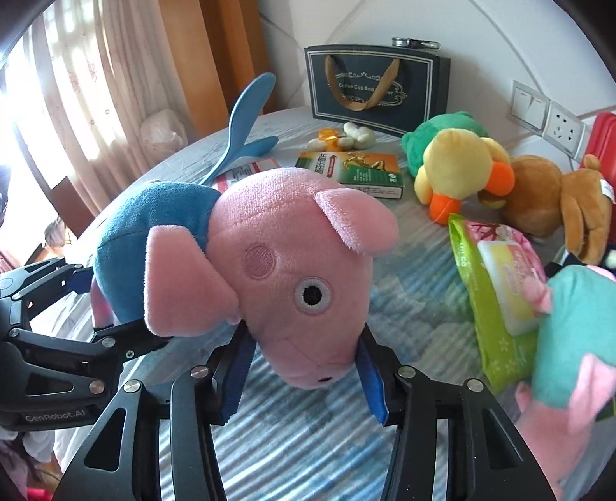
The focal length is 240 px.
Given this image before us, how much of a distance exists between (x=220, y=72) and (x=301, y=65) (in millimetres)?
236

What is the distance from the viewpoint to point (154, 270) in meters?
0.079

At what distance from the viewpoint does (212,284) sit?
90 mm

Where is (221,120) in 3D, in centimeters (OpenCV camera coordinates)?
(-28.1, -43.2, 67.4)

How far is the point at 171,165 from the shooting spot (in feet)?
1.465

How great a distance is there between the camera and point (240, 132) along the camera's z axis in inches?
8.04

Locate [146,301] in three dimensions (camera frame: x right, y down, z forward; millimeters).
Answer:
(-65, 20, 80)

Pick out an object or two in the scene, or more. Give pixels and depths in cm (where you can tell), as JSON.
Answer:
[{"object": "yellow duck plush", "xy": [460, 171], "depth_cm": 18.1}, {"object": "dark gift bag", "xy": [374, 90], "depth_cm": 36.0}, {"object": "brown plush", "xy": [557, 199]}, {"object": "teal plush", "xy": [572, 334]}, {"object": "green box", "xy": [351, 171], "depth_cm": 29.1}]

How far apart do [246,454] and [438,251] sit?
0.250 m

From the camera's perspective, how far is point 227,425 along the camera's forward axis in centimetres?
13.8

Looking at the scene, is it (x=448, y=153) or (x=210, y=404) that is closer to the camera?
(x=210, y=404)

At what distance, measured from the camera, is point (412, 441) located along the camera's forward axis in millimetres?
43

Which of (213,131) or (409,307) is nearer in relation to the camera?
(409,307)

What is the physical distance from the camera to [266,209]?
0.313 ft

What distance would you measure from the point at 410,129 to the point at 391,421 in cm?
44.8

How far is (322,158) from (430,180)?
16.0cm

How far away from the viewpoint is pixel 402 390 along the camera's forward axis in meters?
0.068

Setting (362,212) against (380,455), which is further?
(380,455)
